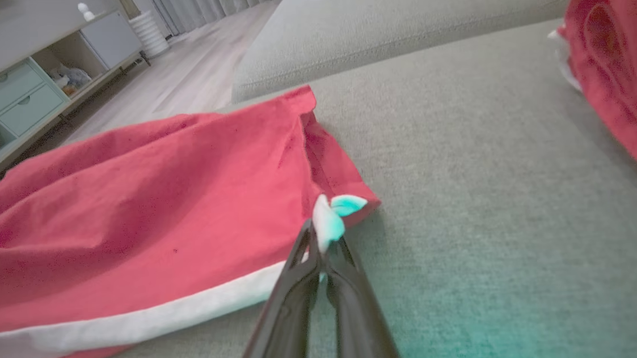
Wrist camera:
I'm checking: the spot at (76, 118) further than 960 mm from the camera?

Yes

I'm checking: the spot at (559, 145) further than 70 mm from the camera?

Yes

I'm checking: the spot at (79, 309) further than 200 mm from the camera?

No

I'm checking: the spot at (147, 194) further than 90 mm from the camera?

Yes

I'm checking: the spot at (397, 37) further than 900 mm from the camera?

No

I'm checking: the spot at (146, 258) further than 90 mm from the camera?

Yes

